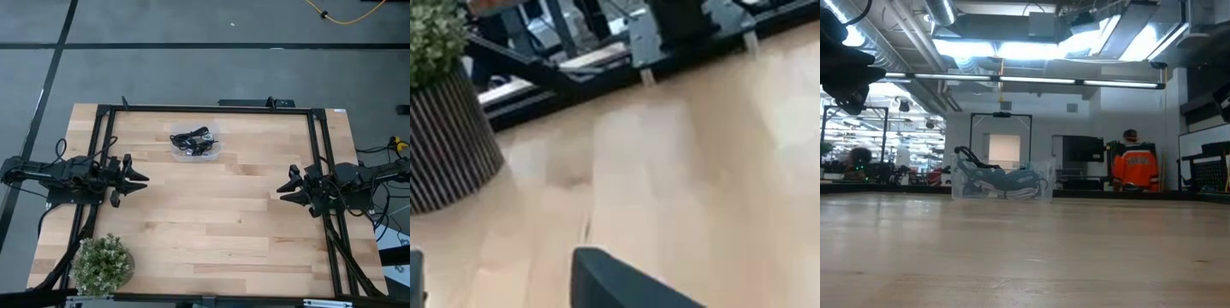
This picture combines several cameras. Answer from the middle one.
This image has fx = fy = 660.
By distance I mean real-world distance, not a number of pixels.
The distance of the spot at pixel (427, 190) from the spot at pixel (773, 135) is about 29.8cm.
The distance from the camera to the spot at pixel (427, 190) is 59.8cm.
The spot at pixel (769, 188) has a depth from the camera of 45.5cm.
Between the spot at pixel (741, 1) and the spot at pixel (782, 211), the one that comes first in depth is the spot at pixel (782, 211).
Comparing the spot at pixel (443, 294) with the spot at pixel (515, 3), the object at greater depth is the spot at pixel (515, 3).
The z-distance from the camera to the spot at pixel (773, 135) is 51.9cm.
